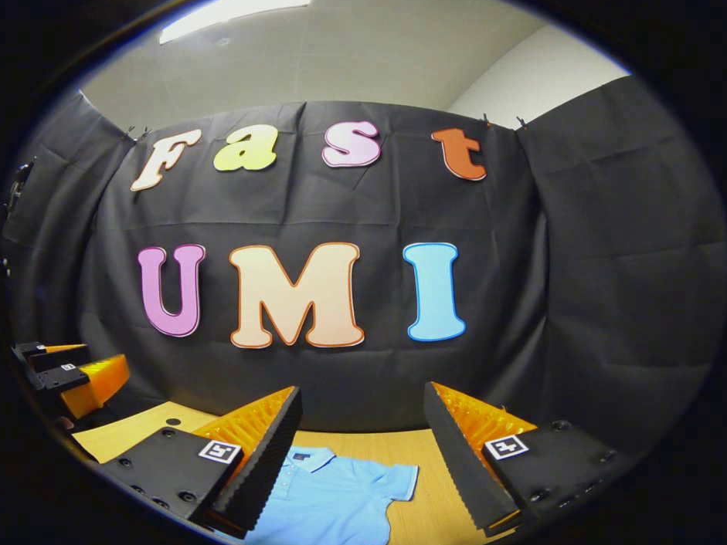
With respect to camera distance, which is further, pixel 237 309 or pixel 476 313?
pixel 476 313

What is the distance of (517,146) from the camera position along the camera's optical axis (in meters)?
0.871

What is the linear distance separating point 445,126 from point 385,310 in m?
0.889

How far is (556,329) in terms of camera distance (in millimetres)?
638

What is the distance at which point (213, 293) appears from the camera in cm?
57.8

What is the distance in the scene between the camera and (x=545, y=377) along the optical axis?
0.629 metres

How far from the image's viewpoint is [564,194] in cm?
66.4

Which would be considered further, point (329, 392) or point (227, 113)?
point (227, 113)

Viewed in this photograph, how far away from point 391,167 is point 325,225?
0.321 m

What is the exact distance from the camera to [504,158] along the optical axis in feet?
2.711

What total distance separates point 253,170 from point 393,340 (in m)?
0.715

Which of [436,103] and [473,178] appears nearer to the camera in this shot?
[473,178]

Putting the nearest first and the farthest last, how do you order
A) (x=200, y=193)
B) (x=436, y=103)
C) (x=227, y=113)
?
(x=200, y=193)
(x=227, y=113)
(x=436, y=103)

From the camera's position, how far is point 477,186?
771 mm

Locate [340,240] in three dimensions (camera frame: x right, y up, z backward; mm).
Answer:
(-63, 99, -664)

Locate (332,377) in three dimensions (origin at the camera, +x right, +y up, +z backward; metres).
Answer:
(-0.082, -0.314, -0.597)

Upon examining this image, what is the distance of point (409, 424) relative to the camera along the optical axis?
0.607 meters

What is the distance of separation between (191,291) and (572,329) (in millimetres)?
1163

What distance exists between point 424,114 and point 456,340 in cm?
101.2

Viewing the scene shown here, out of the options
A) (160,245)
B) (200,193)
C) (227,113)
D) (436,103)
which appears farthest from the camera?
(436,103)

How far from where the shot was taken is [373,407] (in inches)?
23.66

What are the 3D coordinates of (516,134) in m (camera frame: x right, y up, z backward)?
(0.786, 0.816, -0.897)

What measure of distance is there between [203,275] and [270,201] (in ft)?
1.009
